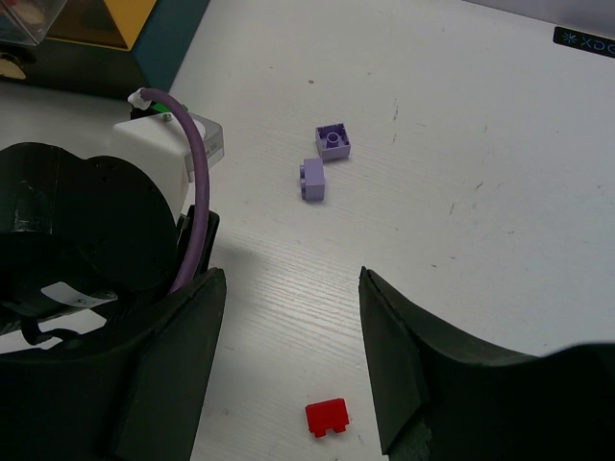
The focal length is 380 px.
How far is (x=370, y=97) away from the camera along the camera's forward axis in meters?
0.455

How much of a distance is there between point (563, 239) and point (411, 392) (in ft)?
1.275

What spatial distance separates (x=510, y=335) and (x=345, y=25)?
1.411ft

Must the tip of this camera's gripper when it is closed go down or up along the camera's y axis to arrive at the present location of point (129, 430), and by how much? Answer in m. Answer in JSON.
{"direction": "down", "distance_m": 0.021}

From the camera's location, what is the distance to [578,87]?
18.16 inches

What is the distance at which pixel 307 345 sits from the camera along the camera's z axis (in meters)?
0.342

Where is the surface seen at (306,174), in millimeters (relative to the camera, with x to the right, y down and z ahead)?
(-2, -62, 377)

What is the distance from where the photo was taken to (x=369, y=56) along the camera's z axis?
48.1 centimetres

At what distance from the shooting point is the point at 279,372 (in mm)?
334

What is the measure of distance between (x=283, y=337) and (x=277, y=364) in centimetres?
2.4

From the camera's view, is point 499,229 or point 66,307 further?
point 499,229

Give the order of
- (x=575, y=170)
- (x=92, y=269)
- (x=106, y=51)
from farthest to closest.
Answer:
(x=575, y=170), (x=106, y=51), (x=92, y=269)

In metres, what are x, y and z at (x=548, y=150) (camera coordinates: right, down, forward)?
(0.275, -0.098, 0.426)

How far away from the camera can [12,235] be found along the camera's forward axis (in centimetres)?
11.7

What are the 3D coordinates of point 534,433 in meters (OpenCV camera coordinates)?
(0.026, 0.023, 0.043)

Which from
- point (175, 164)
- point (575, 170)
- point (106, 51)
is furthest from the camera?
point (575, 170)

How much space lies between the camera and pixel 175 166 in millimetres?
228

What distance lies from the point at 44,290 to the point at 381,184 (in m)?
0.329

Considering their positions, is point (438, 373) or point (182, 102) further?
point (182, 102)

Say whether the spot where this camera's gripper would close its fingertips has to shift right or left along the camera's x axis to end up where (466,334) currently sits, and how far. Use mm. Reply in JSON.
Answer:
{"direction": "right", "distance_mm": 43}

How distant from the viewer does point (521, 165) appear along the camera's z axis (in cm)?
41.7

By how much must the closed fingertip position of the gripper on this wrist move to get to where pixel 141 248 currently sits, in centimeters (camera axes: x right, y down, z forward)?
(-6.3, -1.1, 0.7)

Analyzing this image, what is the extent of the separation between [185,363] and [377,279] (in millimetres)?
70

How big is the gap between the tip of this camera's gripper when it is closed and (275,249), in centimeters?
23.1

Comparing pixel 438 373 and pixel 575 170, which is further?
pixel 575 170

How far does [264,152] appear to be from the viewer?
1.391 ft

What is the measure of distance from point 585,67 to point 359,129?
0.309m
